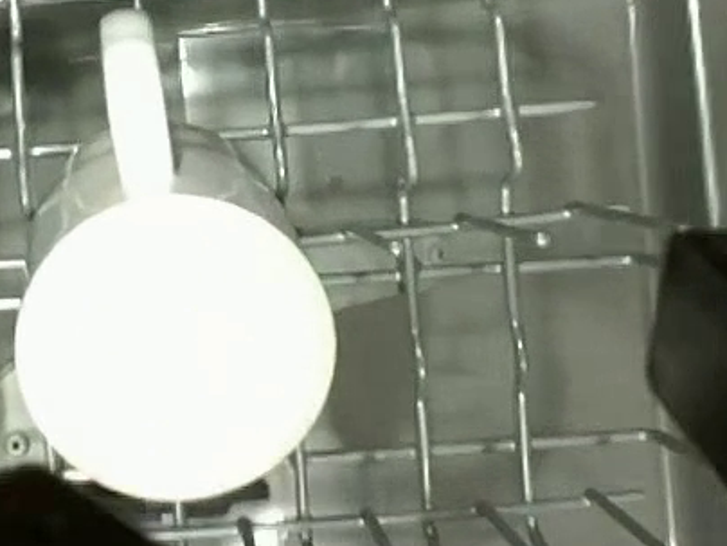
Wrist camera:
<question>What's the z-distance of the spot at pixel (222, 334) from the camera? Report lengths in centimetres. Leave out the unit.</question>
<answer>33.9</answer>
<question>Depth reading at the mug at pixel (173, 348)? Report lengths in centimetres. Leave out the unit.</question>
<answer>33.8</answer>
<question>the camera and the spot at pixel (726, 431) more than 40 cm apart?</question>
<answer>no</answer>
